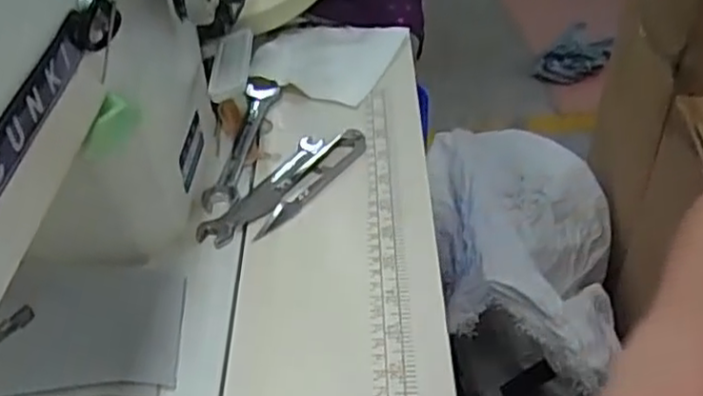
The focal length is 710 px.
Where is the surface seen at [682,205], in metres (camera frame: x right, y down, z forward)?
(0.499, 0.011, 1.064)

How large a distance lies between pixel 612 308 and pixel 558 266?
0.095 metres

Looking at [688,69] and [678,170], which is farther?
[678,170]

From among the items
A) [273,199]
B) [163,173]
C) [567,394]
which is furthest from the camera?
[567,394]

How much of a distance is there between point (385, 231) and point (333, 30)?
9.10 inches

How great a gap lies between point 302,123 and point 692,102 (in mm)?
592

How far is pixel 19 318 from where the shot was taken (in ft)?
0.877

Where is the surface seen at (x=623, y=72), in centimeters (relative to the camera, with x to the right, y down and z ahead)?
(49.0, -22.6, 127.1)

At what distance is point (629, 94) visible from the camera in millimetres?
1264

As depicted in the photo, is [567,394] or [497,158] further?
[497,158]

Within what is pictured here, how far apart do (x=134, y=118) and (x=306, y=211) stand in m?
0.144

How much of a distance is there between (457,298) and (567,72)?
99.9 centimetres

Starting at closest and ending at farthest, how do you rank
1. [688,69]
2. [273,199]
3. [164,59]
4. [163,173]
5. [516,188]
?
[163,173], [273,199], [164,59], [688,69], [516,188]

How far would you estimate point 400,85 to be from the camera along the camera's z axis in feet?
1.873

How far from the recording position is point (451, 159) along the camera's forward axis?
1.163 m

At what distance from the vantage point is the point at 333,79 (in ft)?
1.818

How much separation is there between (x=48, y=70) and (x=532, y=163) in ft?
3.354

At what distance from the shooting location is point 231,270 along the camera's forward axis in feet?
1.427

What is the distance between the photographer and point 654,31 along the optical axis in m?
1.033

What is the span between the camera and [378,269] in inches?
16.74

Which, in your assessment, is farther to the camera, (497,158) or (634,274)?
(497,158)

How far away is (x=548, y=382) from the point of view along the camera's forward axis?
1.002 meters

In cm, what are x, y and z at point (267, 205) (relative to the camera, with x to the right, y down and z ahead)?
(-5.6, 0.5, 46.6)
